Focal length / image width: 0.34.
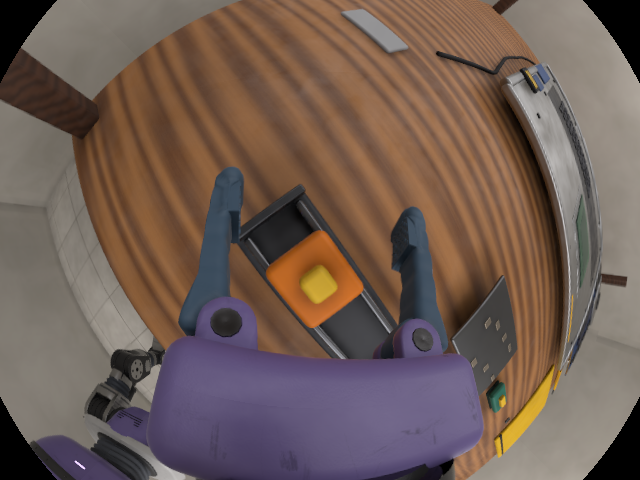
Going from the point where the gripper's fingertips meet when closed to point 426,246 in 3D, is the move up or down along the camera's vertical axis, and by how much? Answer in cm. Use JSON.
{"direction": "down", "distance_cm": 2.7}

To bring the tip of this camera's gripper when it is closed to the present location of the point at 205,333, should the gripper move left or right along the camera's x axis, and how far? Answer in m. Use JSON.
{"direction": "left", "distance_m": 0.034}

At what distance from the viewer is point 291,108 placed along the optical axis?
0.232 m

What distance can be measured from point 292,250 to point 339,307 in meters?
0.056

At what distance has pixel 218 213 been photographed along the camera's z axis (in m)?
0.089

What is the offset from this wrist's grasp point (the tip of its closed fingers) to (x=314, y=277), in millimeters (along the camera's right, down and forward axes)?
(-6, 49, 9)

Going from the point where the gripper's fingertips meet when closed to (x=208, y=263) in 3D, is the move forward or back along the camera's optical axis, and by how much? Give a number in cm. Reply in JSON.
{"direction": "back", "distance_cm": 6.5}

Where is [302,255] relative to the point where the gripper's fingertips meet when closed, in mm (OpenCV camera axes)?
(-15, 34, 19)

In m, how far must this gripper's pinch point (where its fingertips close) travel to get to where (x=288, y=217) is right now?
0.066

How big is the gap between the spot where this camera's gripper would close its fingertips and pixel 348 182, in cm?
12.4

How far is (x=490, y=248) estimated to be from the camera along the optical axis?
0.942ft

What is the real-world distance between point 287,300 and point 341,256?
52 mm

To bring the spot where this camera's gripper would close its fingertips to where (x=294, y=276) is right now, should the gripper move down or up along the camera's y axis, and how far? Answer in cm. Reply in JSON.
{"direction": "down", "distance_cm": 5.0}

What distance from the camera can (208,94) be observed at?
0.213 m

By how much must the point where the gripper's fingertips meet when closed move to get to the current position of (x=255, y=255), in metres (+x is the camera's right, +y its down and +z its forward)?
(-0.059, 0.037, 0.047)

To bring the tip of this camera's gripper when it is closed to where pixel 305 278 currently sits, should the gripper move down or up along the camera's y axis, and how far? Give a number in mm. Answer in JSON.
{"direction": "down", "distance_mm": 49}

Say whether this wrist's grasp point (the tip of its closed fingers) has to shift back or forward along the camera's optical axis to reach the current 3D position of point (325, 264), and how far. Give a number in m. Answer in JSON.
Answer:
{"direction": "forward", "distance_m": 0.021}

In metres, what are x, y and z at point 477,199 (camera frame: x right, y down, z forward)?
(0.256, -0.066, 0.279)

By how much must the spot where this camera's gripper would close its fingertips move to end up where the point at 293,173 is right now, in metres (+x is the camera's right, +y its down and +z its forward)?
(-0.033, -0.052, 0.101)

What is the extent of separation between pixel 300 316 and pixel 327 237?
0.207ft
